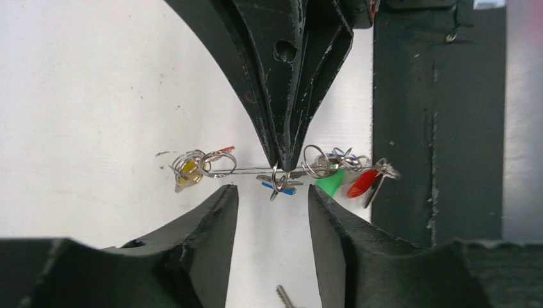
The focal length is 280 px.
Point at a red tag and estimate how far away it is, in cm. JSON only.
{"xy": [368, 178], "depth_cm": 28.3}
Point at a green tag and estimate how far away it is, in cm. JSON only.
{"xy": [328, 183], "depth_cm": 29.6}
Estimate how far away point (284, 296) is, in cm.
30.3
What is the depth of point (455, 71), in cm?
27.9
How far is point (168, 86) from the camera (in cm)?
31.8
